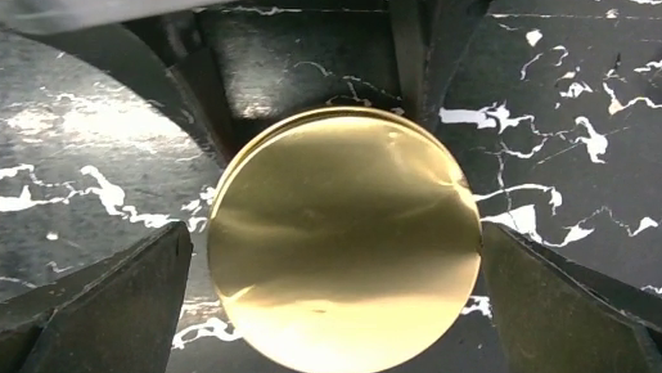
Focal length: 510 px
<question>How far apart are the jaw tips and the shiny gold metal lid in centimeters? Format: JSON</question>
<answer>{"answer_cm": 0.5}</answer>
